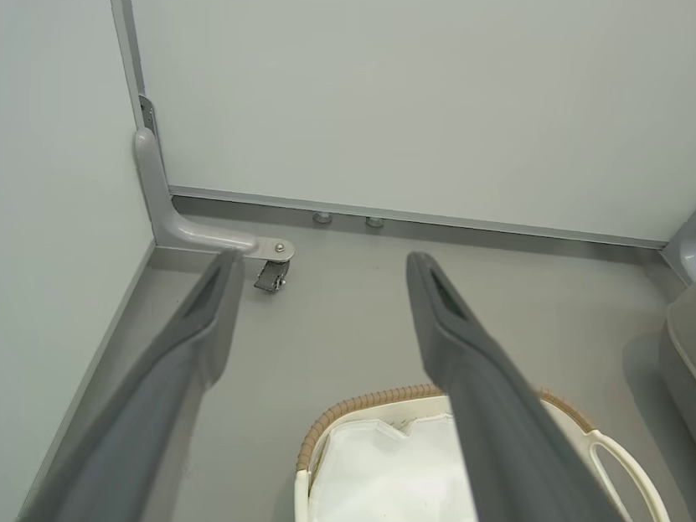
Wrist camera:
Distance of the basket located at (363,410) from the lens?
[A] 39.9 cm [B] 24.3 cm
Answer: A
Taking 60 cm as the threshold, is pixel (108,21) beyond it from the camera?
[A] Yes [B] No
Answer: B
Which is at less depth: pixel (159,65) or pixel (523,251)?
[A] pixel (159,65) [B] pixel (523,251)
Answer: A
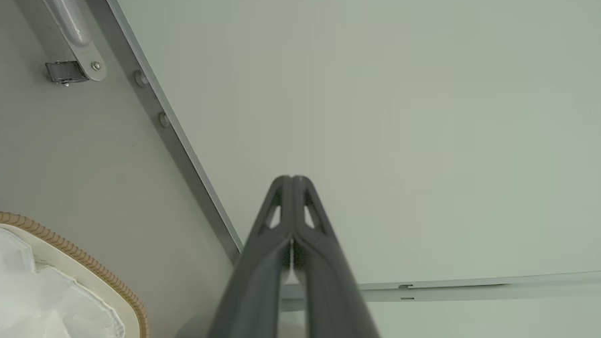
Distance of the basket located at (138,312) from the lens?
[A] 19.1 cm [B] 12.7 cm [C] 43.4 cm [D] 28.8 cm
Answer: C
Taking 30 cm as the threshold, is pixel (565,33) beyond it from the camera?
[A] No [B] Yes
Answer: B
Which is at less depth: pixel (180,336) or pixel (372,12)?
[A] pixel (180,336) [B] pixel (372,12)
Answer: B
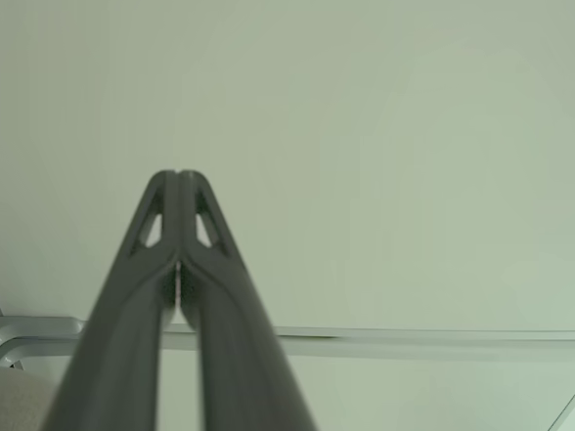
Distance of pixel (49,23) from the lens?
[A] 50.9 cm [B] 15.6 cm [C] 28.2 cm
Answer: A
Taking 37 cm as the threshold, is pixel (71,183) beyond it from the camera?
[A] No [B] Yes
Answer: B
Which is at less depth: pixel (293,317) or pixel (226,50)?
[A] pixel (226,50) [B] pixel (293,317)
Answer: A
